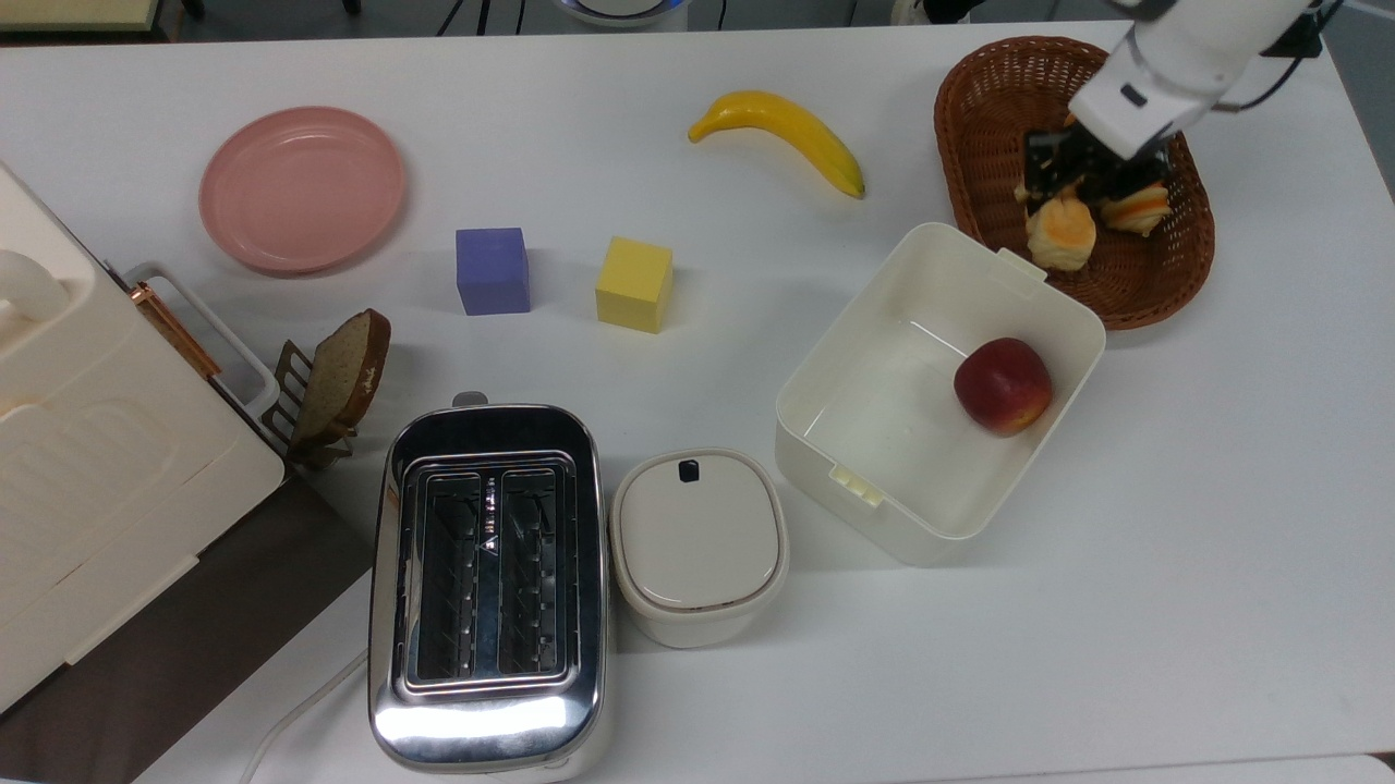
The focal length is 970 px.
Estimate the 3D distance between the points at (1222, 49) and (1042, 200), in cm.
24.4
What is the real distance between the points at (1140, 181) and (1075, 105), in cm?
17.5
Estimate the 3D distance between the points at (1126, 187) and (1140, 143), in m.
0.173
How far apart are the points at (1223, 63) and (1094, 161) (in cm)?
15.3
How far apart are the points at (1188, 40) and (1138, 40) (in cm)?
4.4
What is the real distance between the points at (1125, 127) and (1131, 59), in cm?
5.5
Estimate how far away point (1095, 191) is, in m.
0.890
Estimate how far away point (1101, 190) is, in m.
0.879
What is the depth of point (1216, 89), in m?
0.717
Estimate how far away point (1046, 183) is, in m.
0.890
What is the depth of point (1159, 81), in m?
0.720
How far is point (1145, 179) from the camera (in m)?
0.867
